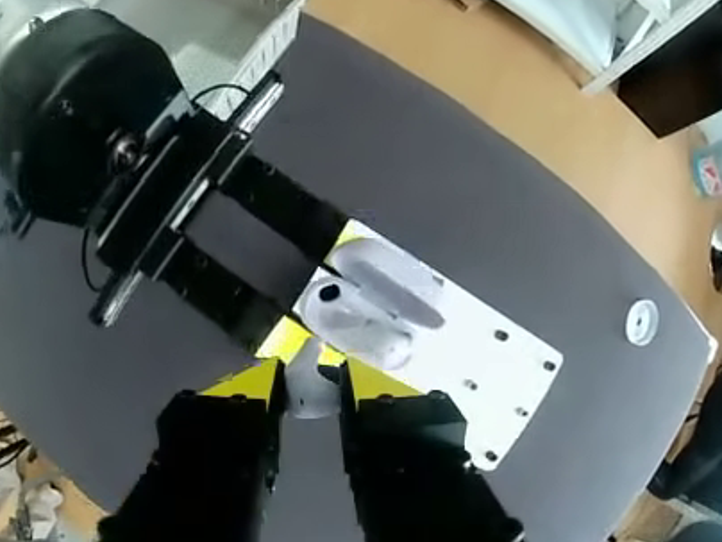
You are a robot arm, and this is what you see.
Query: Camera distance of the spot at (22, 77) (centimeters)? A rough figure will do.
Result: about 6 cm
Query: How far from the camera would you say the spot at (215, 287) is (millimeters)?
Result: about 140 mm
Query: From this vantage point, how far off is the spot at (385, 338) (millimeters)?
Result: about 138 mm
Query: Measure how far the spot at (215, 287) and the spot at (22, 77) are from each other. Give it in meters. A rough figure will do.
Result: about 0.10 m
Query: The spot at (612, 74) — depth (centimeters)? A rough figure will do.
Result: about 106 cm
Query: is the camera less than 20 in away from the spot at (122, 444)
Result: yes
